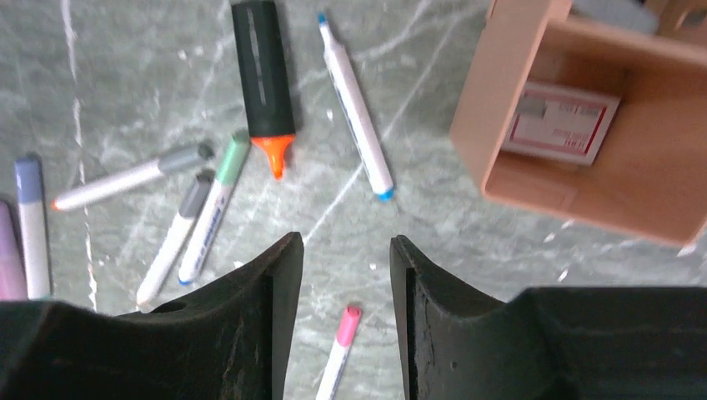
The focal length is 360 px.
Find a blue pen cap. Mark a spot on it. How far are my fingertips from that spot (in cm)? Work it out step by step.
Where the fingertips would meet: pixel (346, 243), depth ≈ 14.9 cm
Blue pen cap: pixel (27, 170), depth ≈ 24.3 cm
Forward = object depth - fingertip depth = 24.3 - 14.9 = 9.4 cm
Right of the fingertips ≈ -21.9 cm
Down from the fingertips ≈ -3.8 cm
Total distance = √(forward² + right² + down²) = √(9.4² + (-21.9)² + (-3.8)²) = 24.1 cm
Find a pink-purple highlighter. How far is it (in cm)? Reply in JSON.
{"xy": [11, 274], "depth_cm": 27.6}
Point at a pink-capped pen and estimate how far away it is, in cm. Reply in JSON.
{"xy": [352, 312], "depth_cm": 26.5}
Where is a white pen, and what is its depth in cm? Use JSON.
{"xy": [337, 62], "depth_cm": 19.6}
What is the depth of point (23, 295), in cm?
28.8
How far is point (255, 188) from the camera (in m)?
0.240
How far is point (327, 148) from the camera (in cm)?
22.5
